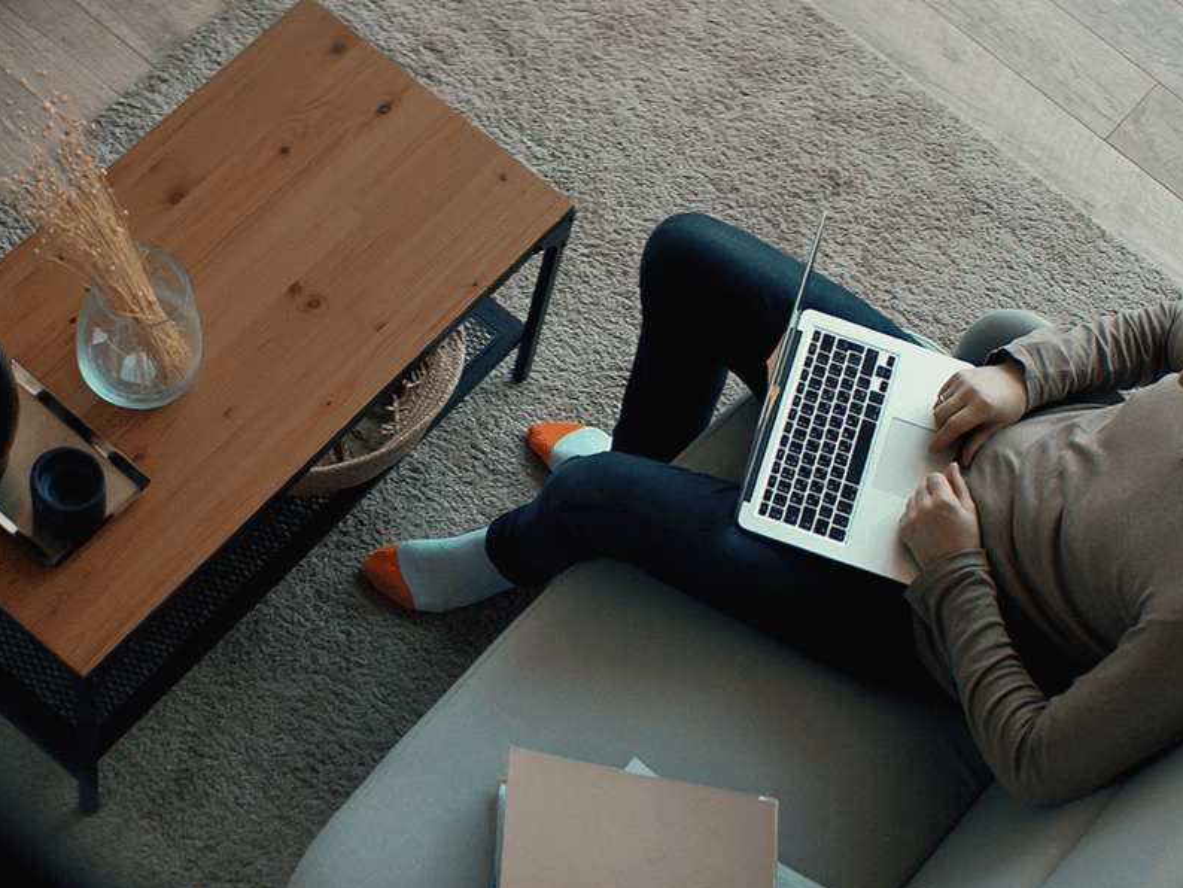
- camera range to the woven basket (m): 2.31
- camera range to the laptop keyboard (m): 2.01
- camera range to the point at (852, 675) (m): 2.00
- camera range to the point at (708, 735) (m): 1.96
